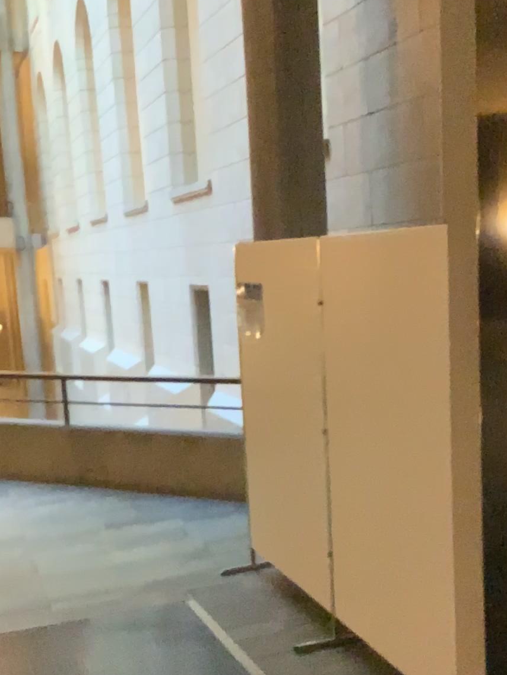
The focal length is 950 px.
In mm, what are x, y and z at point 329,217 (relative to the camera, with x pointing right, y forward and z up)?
(351, 4384, 544)

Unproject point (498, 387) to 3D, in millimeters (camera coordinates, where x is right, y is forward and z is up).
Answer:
(643, 2459, -130)

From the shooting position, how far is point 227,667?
13.5ft

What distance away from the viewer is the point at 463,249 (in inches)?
100

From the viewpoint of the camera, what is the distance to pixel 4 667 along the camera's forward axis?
428 centimetres

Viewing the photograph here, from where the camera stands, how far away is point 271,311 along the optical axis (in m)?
4.98

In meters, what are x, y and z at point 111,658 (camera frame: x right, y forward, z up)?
(-0.65, 4.29, -1.47)

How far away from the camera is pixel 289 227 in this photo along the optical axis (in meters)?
4.87

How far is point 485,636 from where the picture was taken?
2630 mm

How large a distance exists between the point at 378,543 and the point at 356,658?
2.25ft

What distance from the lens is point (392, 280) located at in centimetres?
362

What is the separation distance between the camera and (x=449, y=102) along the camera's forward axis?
2.56 m

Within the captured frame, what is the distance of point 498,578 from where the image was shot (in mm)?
2548
